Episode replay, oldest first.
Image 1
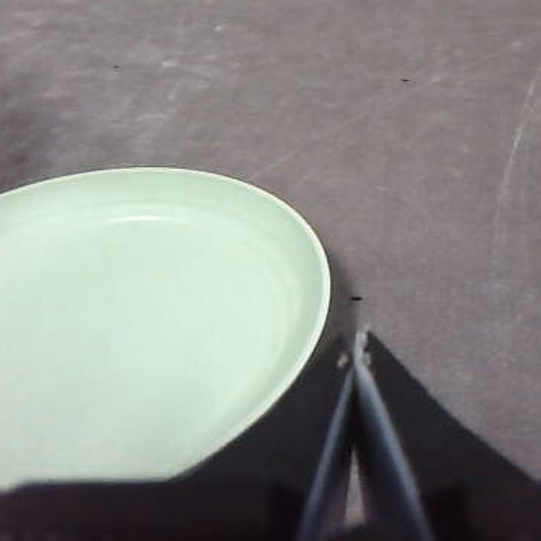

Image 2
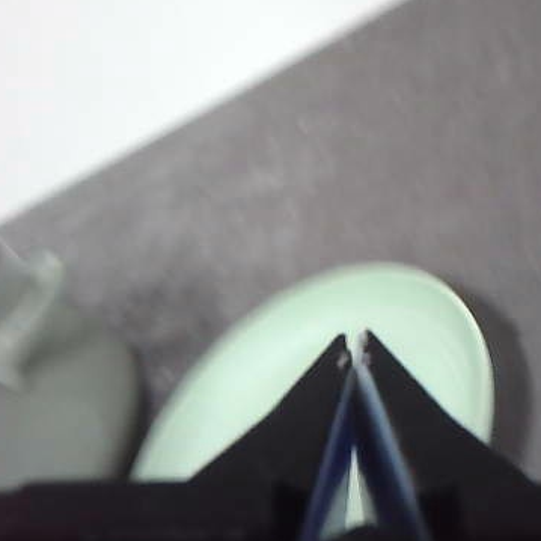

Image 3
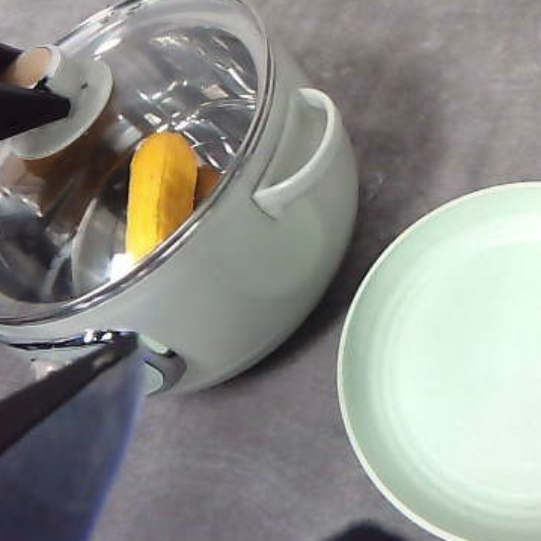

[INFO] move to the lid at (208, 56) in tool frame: 0.10 metres to the left; 0.01 metres up; 0.36 metres forward.
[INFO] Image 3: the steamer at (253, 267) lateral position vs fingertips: 0.05 metres to the left.
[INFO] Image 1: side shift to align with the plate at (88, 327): 0.11 metres to the left.
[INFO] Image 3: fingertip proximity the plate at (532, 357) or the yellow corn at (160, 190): The plate.
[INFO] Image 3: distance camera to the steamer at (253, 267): 0.36 metres.
